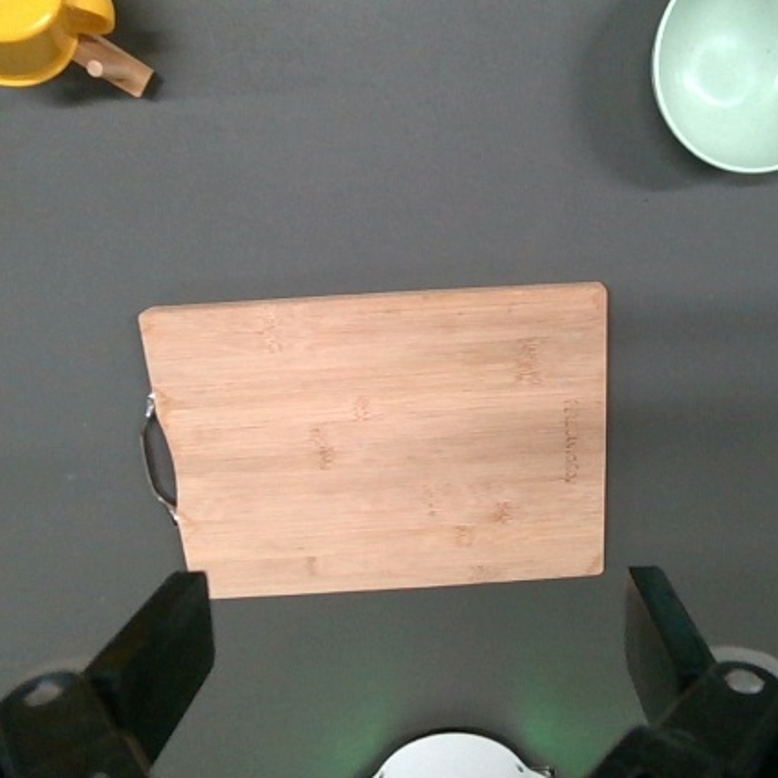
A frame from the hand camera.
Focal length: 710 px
The true width of the wooden board is 326 mm.
